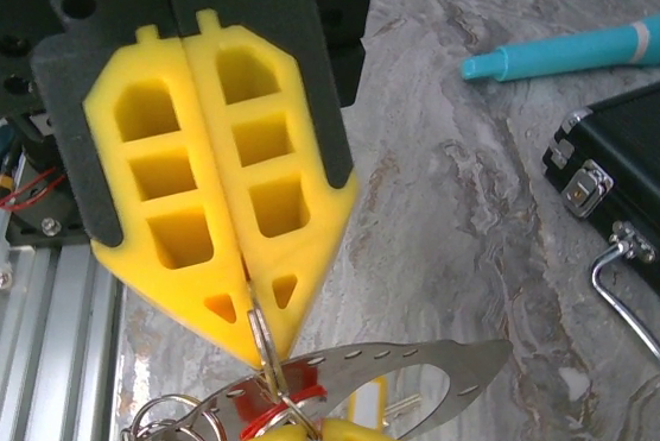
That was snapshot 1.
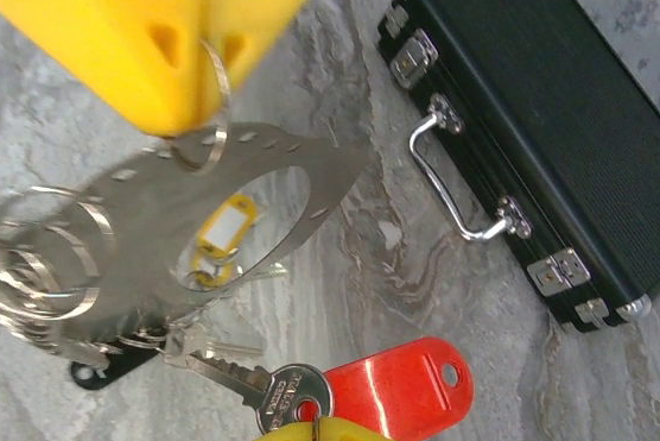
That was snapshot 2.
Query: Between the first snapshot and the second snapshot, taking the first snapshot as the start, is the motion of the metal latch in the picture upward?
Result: no
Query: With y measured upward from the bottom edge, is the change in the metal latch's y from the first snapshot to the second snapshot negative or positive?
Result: negative
